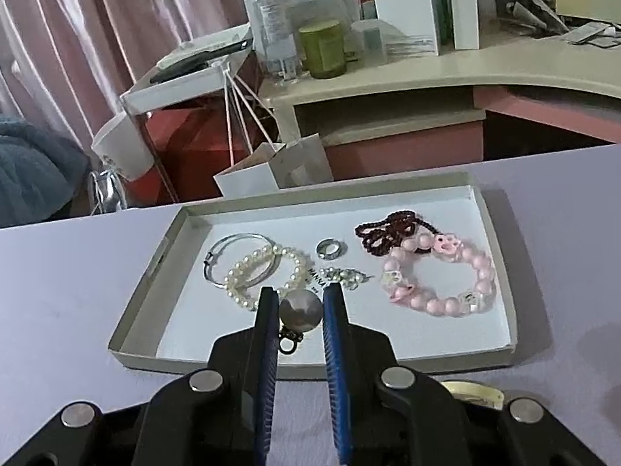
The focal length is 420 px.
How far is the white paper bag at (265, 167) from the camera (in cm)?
74.3
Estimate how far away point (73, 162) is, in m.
1.156
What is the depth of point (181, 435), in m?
0.062
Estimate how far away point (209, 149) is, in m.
0.767
